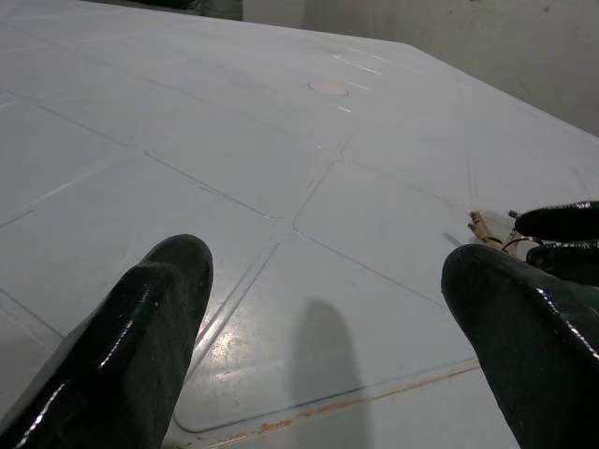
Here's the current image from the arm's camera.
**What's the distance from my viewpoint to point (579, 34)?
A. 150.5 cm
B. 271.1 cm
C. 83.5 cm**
C

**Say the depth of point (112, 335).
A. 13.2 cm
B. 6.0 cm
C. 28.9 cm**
B

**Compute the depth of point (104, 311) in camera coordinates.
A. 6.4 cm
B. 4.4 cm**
A

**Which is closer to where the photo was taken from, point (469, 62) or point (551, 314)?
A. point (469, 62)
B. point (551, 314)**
B

